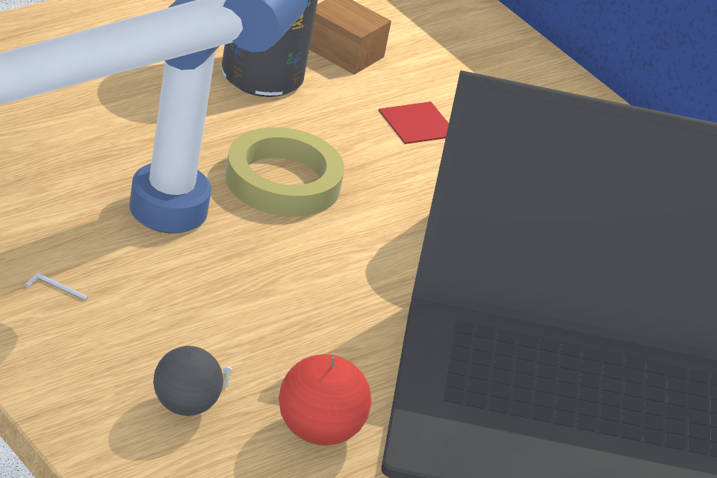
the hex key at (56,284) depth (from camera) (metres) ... 2.05
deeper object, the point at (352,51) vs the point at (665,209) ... point at (352,51)
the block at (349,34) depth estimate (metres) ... 2.38
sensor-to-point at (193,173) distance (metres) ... 2.12
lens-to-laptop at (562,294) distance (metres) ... 2.09
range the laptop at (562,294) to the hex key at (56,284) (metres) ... 0.44
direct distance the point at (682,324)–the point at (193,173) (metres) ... 0.45
